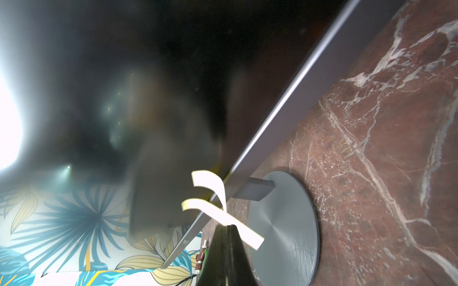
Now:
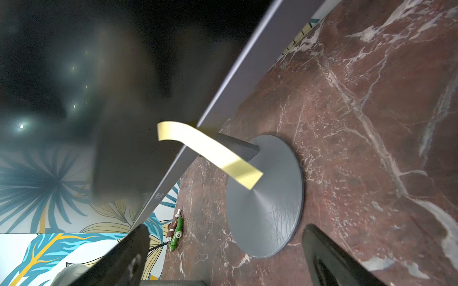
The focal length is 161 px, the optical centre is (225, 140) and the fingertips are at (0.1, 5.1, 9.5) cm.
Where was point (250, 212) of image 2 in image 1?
[272, 249]
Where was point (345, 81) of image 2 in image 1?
[345, 123]
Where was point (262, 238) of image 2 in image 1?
[285, 278]
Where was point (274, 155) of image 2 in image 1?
[288, 193]
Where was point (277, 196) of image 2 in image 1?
[295, 235]
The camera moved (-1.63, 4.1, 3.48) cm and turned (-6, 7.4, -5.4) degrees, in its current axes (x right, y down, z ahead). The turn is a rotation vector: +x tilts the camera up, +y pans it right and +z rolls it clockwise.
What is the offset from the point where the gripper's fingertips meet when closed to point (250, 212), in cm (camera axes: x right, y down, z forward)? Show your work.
Same point in image 1: (272, 249)
Lens distortion: small, but non-square pixels can throw off triangulation
Depth by eye ≈ 29.0 cm
Right of the camera ≈ 4.5 cm
Down from the camera ≈ 12.1 cm
From the fingertips = (right, down, depth) − fingertips = (4.5, 12.1, 29.0) − (0.1, 5.1, 9.5) = (4.4, 7.0, 19.5) cm
If I closed now, would that point be between the fingertips? no
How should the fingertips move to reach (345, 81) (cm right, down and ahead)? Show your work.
Same point in image 1: (345, 123)
Lens distortion: small, but non-square pixels can throw off triangulation
Depth by eye ≈ 21.8 cm
Right of the camera ≈ 16.3 cm
Down from the camera ≈ -7.4 cm
From the fingertips = (right, down, depth) − fingertips = (16.3, -7.4, 21.8) − (0.1, 5.1, 9.5) = (16.2, -12.5, 12.3) cm
If I closed now, would that point be between the fingertips? no
